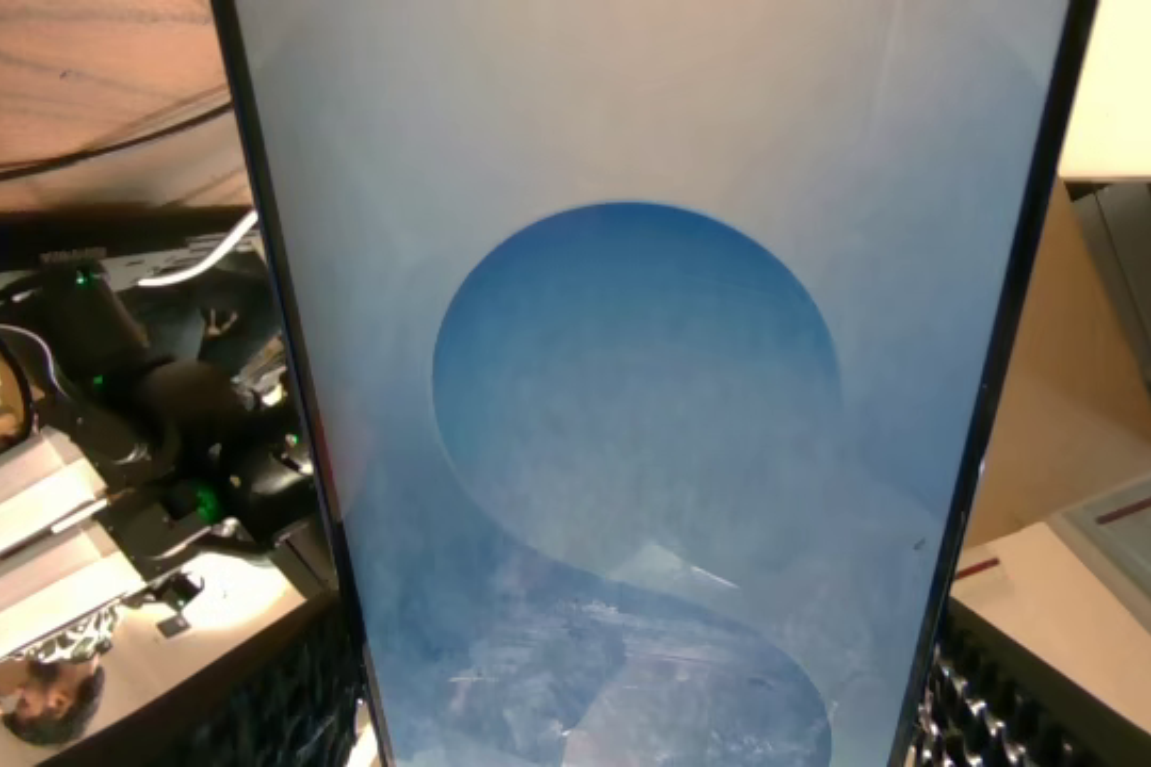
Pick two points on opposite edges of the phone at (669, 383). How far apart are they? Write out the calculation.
Actual size ~ 7.7 cm
Endpoints: (299, 383), (998, 383)
Size in pixels = 998 - 299 = 699 px
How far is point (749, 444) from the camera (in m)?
0.076
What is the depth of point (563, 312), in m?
0.073
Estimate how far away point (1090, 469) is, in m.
0.937
